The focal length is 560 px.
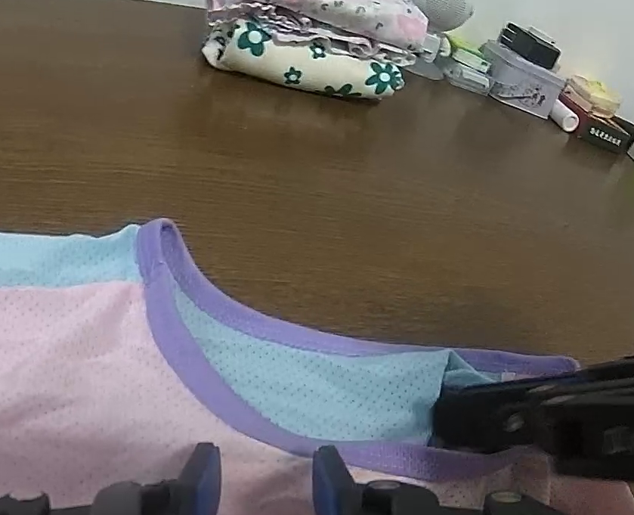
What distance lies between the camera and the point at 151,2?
1.790ft

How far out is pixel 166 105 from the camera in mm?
356

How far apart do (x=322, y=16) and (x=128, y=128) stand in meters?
0.187

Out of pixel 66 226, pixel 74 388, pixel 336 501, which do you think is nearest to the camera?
pixel 336 501

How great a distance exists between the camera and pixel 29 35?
39.5cm

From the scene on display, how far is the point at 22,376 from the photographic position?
0.161 metres

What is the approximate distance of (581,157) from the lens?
0.624 metres

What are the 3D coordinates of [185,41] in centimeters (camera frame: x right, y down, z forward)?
(-11.3, -19.6, 47.0)

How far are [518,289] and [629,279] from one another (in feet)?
0.515

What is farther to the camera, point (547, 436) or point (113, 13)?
point (113, 13)

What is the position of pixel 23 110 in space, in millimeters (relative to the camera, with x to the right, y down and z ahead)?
(-174, -94, 300)

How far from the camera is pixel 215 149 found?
1.074 feet

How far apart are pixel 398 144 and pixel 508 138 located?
193 millimetres

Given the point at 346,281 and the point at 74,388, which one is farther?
the point at 346,281

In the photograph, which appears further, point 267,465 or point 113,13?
point 113,13

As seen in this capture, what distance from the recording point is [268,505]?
0.524 feet

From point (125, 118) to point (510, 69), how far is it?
0.512m

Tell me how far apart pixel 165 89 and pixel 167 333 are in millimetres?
239

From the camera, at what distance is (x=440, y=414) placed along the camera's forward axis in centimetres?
19.6

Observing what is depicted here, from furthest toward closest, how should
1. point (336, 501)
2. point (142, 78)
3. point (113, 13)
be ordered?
point (113, 13) → point (142, 78) → point (336, 501)

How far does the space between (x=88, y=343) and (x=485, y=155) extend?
397 mm

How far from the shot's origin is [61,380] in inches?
6.51

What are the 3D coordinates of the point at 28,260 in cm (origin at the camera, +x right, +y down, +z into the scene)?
(-11.2, -0.1, 20.0)
